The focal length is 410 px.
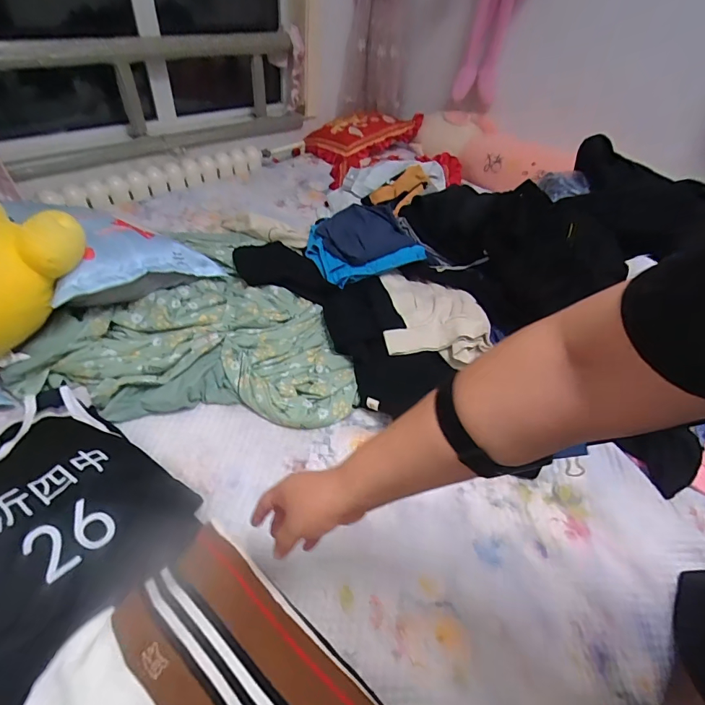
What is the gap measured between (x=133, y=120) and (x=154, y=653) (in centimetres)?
195.2

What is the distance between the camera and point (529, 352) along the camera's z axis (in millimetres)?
319

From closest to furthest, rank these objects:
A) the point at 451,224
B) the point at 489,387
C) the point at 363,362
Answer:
the point at 489,387 < the point at 363,362 < the point at 451,224

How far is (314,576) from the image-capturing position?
61.9 centimetres

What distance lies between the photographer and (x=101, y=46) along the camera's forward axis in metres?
1.497

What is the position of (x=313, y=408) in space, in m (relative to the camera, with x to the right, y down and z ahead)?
(-0.080, 0.114, 0.823)

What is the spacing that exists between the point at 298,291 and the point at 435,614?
2.478 ft

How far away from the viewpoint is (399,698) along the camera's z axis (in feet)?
1.730

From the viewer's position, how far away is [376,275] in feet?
3.602

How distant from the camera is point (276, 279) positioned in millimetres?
1052

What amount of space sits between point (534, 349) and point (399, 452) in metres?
0.145

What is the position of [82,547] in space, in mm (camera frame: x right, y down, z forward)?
(-382, 276, 573)

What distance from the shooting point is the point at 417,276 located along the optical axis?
3.717 feet

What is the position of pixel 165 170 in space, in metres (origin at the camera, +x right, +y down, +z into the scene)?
(-0.789, -0.765, 1.706)

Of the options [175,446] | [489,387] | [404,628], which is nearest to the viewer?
[489,387]

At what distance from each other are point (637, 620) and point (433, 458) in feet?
1.881

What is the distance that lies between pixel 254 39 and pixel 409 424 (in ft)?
8.390

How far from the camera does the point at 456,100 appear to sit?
2.222 m

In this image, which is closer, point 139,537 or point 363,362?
point 139,537

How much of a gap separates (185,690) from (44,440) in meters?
0.504

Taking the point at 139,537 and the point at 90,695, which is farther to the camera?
the point at 139,537

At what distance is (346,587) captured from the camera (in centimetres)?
61.9

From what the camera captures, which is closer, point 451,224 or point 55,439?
point 55,439
